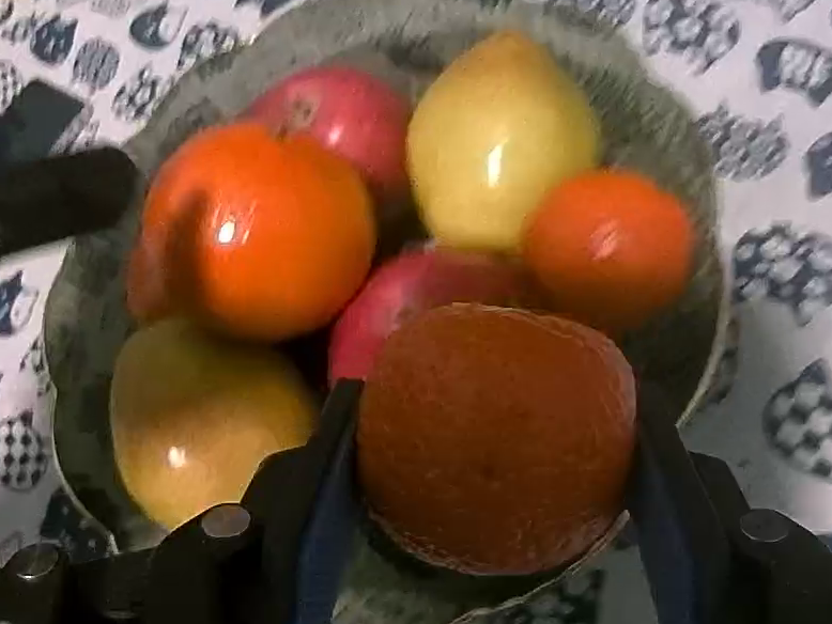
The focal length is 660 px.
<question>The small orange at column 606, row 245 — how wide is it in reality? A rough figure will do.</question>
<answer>43 millimetres</answer>
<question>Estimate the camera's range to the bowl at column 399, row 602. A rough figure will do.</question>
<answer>144 millimetres</answer>
